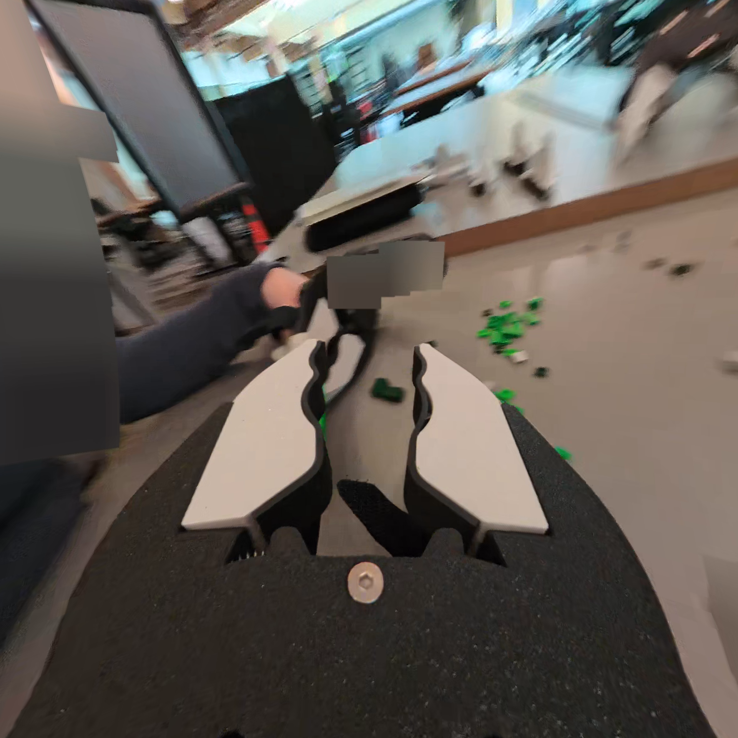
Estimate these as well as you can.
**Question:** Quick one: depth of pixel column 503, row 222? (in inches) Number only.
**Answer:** 14

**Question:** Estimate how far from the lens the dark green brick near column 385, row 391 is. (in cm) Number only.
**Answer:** 25

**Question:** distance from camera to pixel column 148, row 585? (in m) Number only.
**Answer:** 0.05

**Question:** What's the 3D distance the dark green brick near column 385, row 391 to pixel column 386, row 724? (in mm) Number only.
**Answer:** 219

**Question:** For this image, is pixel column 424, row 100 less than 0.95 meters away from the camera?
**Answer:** Nope.

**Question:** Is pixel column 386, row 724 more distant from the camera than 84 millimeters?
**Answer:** Nope.

